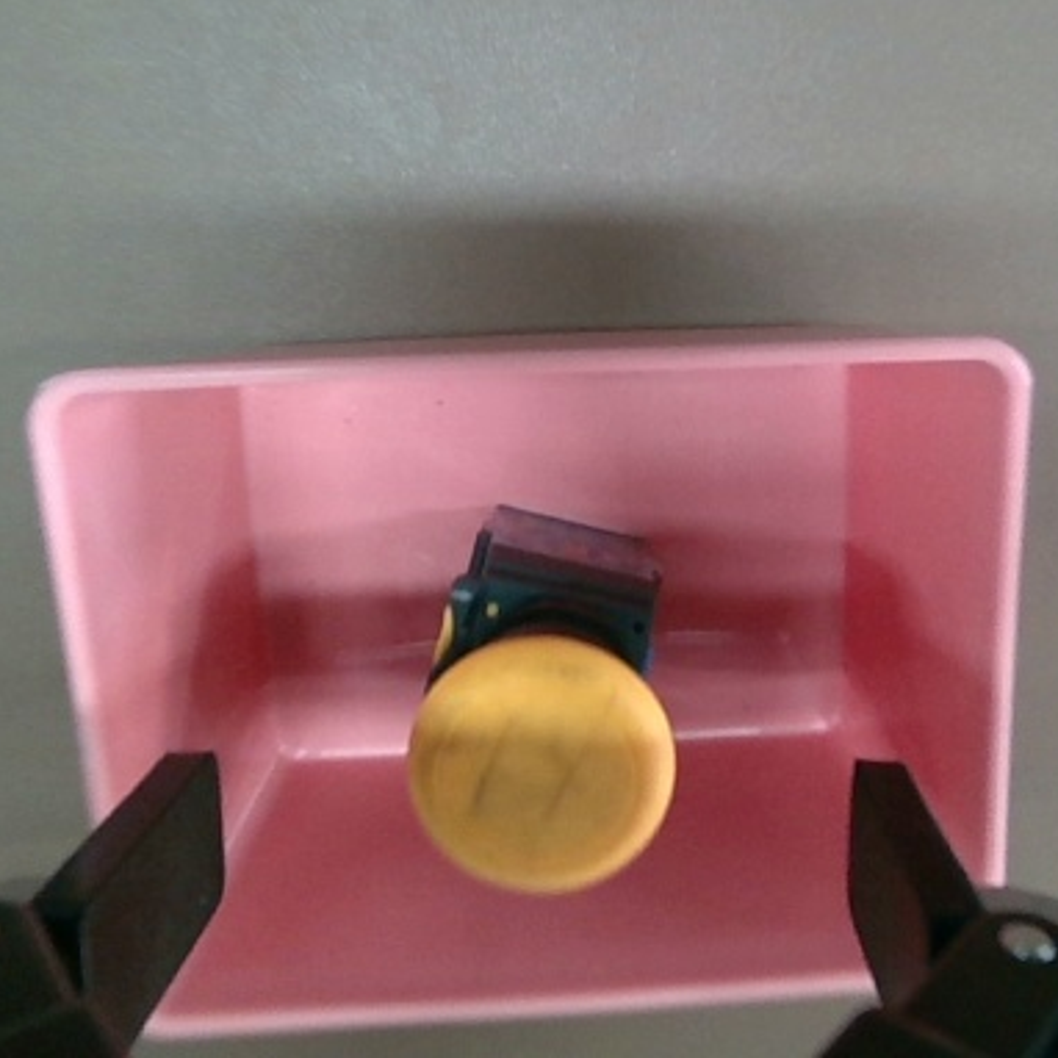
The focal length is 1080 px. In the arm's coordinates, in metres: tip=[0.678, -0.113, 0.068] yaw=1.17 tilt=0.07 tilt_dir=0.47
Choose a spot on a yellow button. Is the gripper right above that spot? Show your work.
Yellow button: at (544, 751)
Spot straight below the gripper: (545, 787)
Offset right in the picture: about 0.000 m
Offset up in the picture: about 0.011 m
Picture right, in the arm's axes = (cos(yaw), sin(yaw)) = (cos(1.17), sin(1.17)) = (0.390, 0.921)
Picture up, in the arm's axes = (-sin(yaw), cos(yaw)) = (-0.921, 0.390)
Move = offset right * picture right + offset up * picture up = 0.000 * (0.390, 0.921) + 0.011 * (-0.921, 0.390) = (-0.010, 0.004) m
New position = tip + move = (0.678, -0.113) + (-0.010, 0.004) = (0.668, -0.109) m
Distance to move = sqrt((-0.010)^2 + 0.004^2) = 0.011 m
Lined up (within 0.02 m)? 0.011 < 0.02, so yes
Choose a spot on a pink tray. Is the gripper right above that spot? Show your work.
Pink tray: at (261, 524)
Spot straight below the gripper: (545, 787)
Offset right in the picture: about -0.060 m
Offset up in the picture: about 0.023 m
Picture right, in the arm's axes = (cos(yaw), sin(yaw)) = (cos(1.17), sin(1.17)) = (0.390, 0.921)
Picture up, in the arm's axes = (-sin(yaw), cos(yaw)) = (-0.921, 0.390)
Move = offset right * picture right + offset up * picture up = -0.060 * (0.390, 0.921) + 0.023 * (-0.921, 0.390) = (-0.045, -0.046) m
New position = tip + move = (0.678, -0.113) + (-0.045, -0.046) = (0.633, -0.159) m
Distance to move = sqrt((-0.045)^2 + (-0.046)^2) = 0.064 m
Lined up (within 0.02 m)? 0.064 >= 0.02, so no
